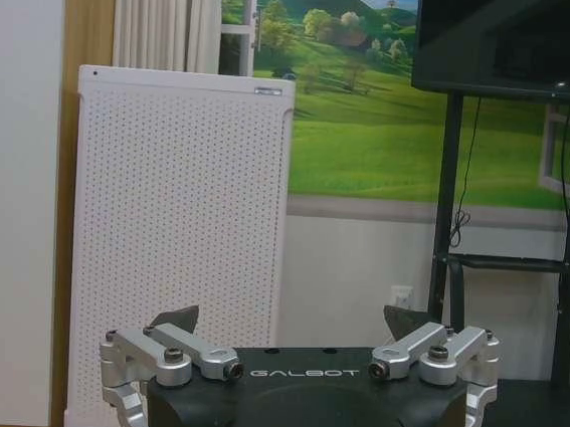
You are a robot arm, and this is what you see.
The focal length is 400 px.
The scene depth at the surface at <554, 200> is 1.623 m.
From the surface at <124, 221> to the surface at <554, 200> it is 1.620 m.
Measured point to point, the surface at <231, 232> and the surface at <544, 101> are 1.163 m apart.
The surface at <65, 166> lies at a distance from the surface at <112, 250> of about 0.275 m.
